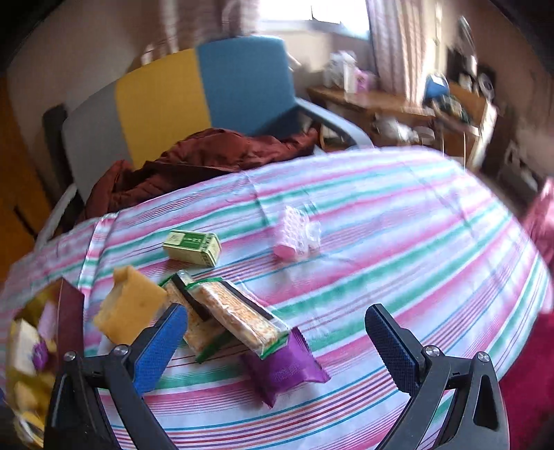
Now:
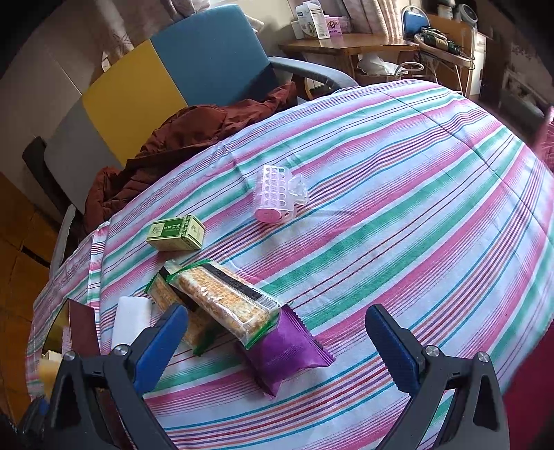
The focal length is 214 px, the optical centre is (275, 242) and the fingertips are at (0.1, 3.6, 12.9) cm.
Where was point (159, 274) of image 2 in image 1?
[171, 280]
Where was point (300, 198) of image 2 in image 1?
[314, 243]
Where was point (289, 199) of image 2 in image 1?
[305, 241]
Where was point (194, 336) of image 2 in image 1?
[201, 343]
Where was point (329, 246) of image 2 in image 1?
[332, 286]
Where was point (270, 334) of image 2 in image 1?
[281, 350]
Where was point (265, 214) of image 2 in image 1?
[284, 249]
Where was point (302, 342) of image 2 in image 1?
[306, 360]
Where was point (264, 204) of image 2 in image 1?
[285, 241]
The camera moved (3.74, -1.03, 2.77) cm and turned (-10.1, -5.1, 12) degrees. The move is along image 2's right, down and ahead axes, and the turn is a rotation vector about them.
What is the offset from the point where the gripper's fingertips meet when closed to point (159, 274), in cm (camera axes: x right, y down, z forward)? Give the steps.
In image 1: (171, 280)
Lens distortion: too large to triangulate
Estimated depth: about 21.2 cm
Right of the camera: about -13.0 cm
Down from the camera: about 3.6 cm
From the fingertips = (right, down, depth) - fingertips = (-13.0, 3.6, 21.2) - (0.1, 3.6, 12.9) = (-13.1, 0.0, 8.3) cm
Would the fingertips close on that exact spot? no
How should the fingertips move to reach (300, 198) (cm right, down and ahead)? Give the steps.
In image 1: (314, 243)
Lens distortion: small
With the camera's turn undone = (314, 243) rotated by (10.1, 5.1, -12) degrees = (330, 194)
Shift in x = 330 - 300 = 30 px
Pixels from centre = 330 - 275 = 55 px
Depth = (focal length * move right - pixels from centre * move ahead) / shift = (214 * 3.74 - 55 * 2.77) / 30 = (800.36 - 152.35) / 30 = 648.01 / 30 = 21.6 cm
Right of the camera = (x - centre x) * depth / focal length = (300 - 275) * 21.6 / 214 = 2.5 cm
Down from the camera = (y - centre y) * depth / focal length = (198 - 242) * 21.6 / 214 = -4.4 cm
From the fingertips = (right, down, depth) - fingertips = (2.5, -4.4, 21.6) - (0.1, 3.6, 12.9) = (2.4, -8.0, 8.7) cm
Would the fingertips close on that exact spot? no
